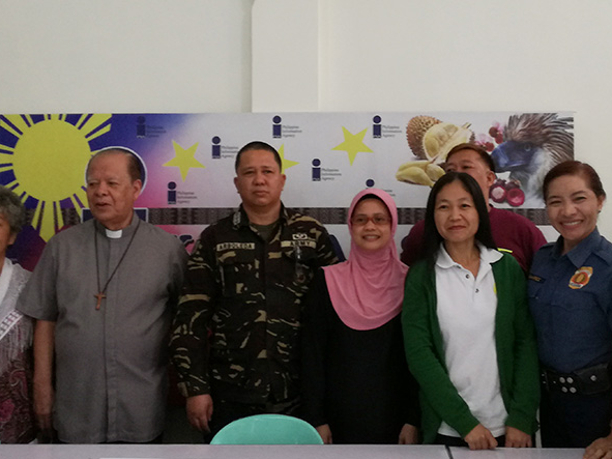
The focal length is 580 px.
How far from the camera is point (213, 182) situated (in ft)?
9.87

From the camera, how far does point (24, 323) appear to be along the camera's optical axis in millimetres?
2466

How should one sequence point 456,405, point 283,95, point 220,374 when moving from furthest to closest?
point 283,95 → point 220,374 → point 456,405

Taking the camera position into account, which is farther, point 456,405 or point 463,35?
point 463,35

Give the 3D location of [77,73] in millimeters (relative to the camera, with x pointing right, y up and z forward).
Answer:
(-1219, 836, 3173)

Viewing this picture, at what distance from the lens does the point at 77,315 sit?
237 cm

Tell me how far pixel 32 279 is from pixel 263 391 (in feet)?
3.59

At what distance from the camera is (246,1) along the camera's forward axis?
3112mm

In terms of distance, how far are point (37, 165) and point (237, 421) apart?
1885 millimetres

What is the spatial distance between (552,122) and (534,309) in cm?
135

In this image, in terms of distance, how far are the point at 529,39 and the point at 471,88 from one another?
41cm

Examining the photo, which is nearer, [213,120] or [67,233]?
[67,233]

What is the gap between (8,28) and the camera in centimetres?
321

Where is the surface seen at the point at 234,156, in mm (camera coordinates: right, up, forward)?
(-365, 373, 3000)

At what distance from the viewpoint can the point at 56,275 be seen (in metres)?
2.46

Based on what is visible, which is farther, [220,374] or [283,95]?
[283,95]

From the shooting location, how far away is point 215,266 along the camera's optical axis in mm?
2352

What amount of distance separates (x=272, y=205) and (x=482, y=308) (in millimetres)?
964

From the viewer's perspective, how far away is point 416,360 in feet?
6.23

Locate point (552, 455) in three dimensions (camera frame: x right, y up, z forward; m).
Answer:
(0.71, -0.65, 1.61)

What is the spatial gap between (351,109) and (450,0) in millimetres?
793

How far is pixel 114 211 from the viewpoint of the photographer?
241 cm

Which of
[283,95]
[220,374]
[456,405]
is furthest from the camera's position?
[283,95]
